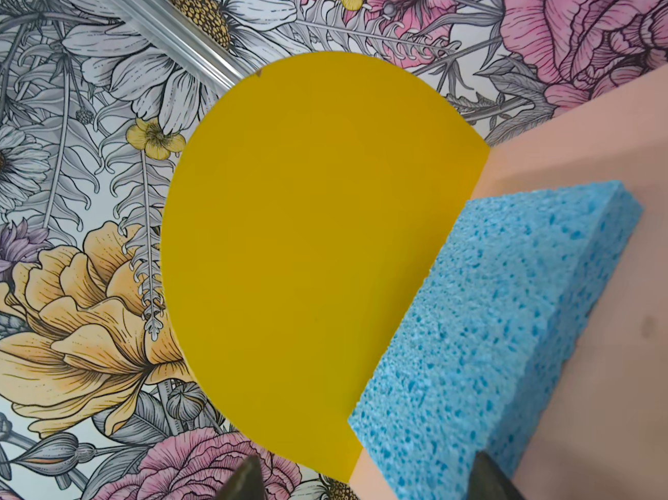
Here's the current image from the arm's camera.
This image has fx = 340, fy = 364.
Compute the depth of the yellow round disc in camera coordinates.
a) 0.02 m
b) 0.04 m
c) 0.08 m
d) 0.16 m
d
